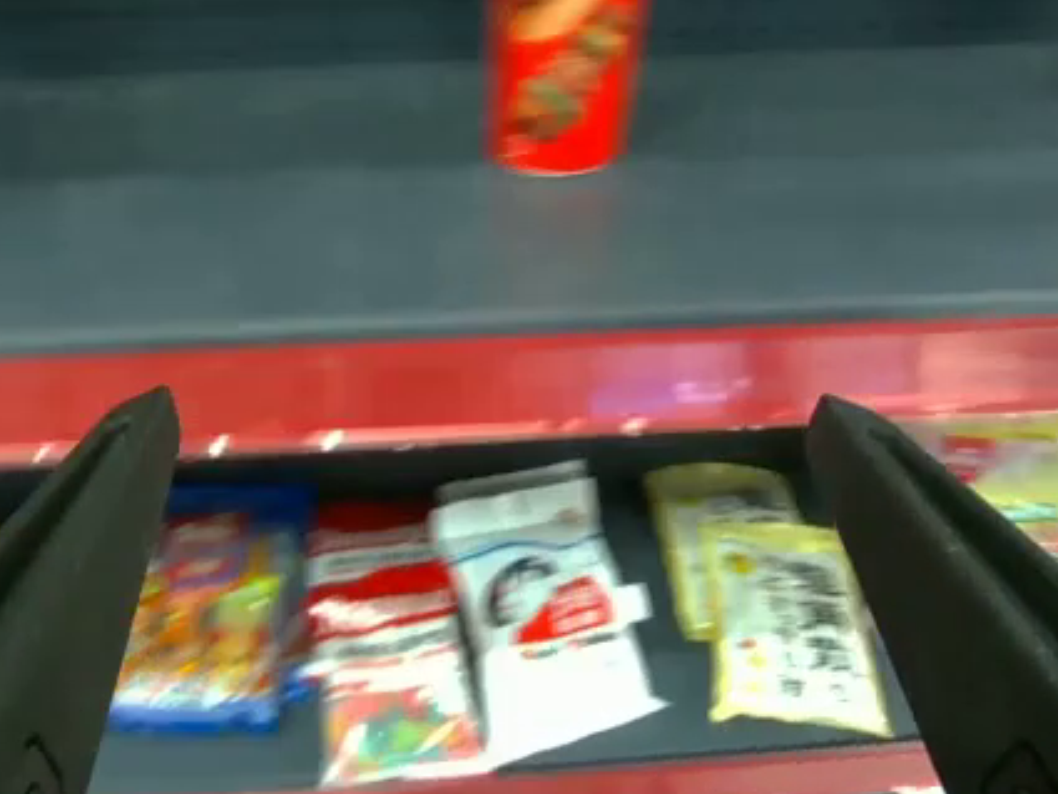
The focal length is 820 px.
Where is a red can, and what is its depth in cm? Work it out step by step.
Location: (568, 80)
Opposite edges: (494, 84), (631, 84)
Apparent span = 631 - 494 = 137 px
Physical span ≈ 6.6 cm
Distance from the camera = focal length × physical span / apparent span = 820 × 6.6 / 137 = 39.5 cm
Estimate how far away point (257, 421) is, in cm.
31.7
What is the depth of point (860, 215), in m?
0.373
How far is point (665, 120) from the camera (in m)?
0.458
